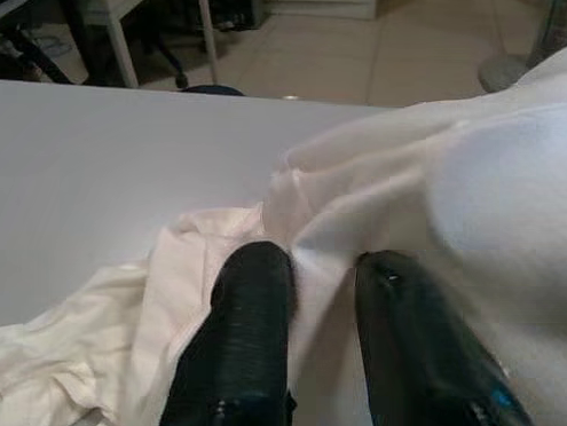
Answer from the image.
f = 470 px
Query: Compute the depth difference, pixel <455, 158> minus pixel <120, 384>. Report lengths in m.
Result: -0.173
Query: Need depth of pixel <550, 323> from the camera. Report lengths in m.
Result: 0.072
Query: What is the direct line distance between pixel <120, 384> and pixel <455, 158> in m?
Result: 0.236
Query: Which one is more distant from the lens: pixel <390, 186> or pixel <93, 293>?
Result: pixel <93, 293>
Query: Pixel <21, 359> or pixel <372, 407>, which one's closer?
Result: pixel <372, 407>
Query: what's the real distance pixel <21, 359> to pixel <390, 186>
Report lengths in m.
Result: 0.276
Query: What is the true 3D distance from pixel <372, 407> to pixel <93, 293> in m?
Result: 0.275
